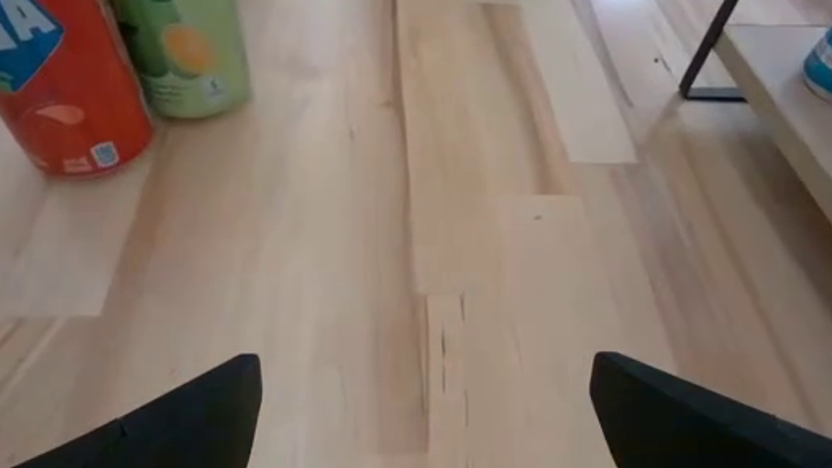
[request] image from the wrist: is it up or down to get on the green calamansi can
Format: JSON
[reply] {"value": "up"}
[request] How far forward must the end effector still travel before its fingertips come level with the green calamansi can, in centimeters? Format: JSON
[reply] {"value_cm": 18.3}
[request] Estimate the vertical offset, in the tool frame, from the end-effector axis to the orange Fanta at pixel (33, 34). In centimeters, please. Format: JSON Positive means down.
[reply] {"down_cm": -7.5}
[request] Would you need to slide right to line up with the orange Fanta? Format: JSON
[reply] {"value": false}
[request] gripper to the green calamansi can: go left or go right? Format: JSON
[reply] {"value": "left"}
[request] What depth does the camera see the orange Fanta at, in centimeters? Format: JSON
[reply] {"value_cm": 20.7}
